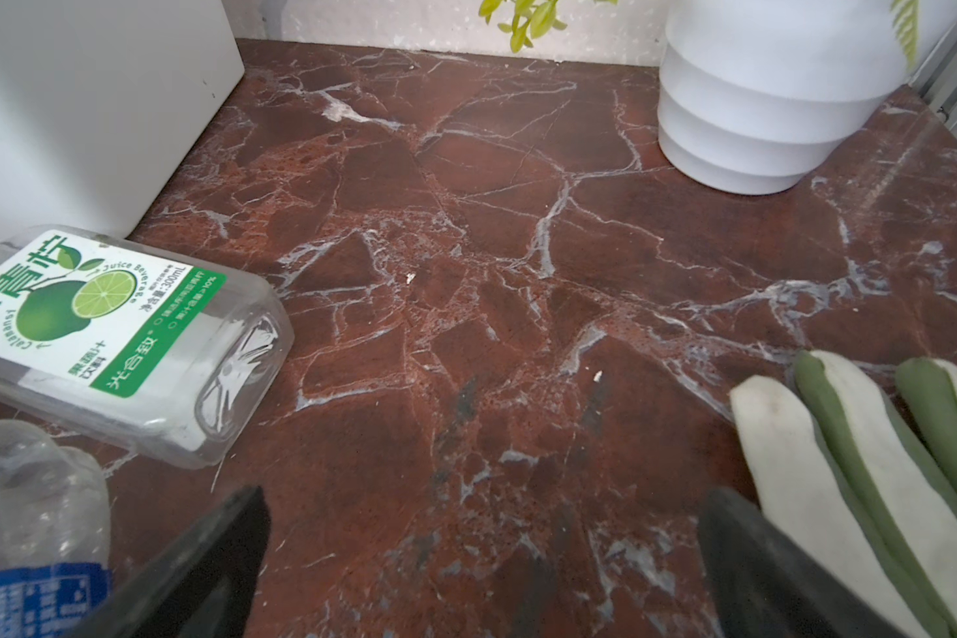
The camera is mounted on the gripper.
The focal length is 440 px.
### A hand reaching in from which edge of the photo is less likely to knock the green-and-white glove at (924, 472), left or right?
left

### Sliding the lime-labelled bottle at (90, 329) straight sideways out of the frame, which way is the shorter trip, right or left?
left

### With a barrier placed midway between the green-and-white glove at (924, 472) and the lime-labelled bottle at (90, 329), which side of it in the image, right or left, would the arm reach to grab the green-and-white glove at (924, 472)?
right

